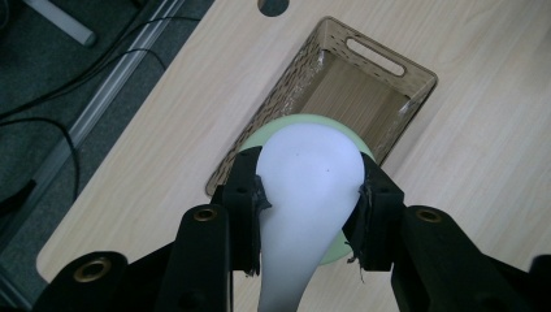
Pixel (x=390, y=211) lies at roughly 0.079 meters from the camera.
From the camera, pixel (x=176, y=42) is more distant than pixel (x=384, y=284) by 0.761 meters.
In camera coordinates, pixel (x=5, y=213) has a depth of 1.096 meters.
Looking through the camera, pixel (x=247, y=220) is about 0.079 meters away.
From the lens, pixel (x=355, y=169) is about 0.091 meters away.
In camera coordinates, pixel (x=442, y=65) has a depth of 0.388 meters.
